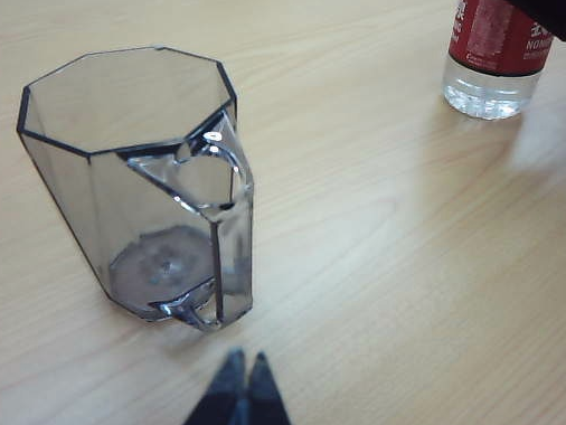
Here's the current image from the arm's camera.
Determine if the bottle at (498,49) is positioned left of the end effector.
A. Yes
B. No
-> B.
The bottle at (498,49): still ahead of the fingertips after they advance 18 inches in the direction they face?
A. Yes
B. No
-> B.
